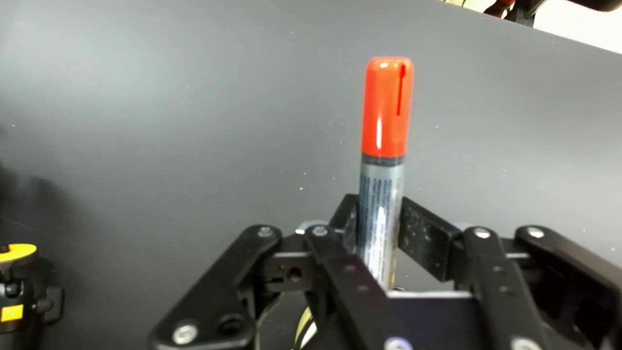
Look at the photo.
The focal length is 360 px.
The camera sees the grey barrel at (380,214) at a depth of 147 millimetres.
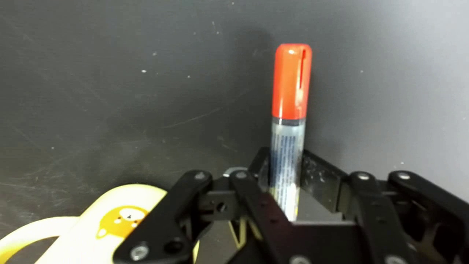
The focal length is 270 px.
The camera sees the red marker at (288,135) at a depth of 145 millimetres.
